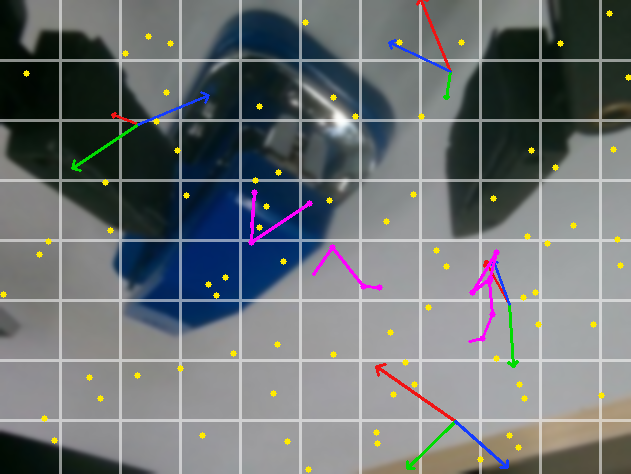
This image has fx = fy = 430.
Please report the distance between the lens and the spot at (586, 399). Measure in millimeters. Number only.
232
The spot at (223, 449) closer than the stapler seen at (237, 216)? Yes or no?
no
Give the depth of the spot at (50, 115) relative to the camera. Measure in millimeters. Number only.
68
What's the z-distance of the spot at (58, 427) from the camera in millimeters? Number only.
391
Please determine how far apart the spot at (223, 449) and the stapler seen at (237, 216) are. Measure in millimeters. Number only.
342
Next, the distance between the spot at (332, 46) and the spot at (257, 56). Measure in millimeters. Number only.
23
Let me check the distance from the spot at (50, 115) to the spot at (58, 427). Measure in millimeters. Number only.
415
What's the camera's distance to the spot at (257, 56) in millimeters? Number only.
111
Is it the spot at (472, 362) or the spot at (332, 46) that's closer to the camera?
spot at (332, 46)
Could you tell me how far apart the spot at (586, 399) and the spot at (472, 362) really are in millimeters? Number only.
78
